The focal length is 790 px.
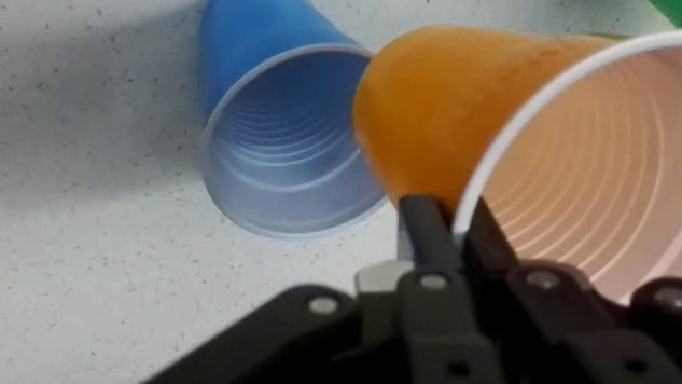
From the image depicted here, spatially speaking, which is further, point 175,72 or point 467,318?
point 175,72

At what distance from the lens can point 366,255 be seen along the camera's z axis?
1.761 ft

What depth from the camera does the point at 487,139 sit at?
6.25 inches

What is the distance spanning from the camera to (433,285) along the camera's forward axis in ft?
0.423

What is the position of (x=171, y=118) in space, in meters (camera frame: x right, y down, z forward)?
(-0.092, -0.040, 0.421)

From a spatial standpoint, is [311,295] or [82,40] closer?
[311,295]

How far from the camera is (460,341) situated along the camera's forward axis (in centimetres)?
10.6

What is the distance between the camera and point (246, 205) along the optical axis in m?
0.317

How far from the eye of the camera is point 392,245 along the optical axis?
537mm

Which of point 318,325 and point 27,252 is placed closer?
point 318,325

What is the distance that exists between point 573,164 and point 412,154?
72 millimetres

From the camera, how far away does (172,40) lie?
0.393m

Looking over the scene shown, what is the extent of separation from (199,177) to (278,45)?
0.187 m

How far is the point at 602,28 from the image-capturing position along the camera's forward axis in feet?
1.525

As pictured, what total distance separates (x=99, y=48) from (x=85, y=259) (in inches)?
5.62

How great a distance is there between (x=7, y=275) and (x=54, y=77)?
0.139 metres

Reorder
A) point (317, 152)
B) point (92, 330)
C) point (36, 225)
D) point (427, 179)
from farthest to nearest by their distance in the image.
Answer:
point (92, 330), point (36, 225), point (317, 152), point (427, 179)

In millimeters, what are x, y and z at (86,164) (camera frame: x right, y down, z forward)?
(-139, -15, 424)

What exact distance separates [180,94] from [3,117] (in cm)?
9.0

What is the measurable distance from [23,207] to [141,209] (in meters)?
0.065

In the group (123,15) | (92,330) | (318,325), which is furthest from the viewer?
(92,330)

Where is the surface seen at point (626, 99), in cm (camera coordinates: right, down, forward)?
(7.9, -2.6, 22.4)

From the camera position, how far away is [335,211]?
1.063 ft
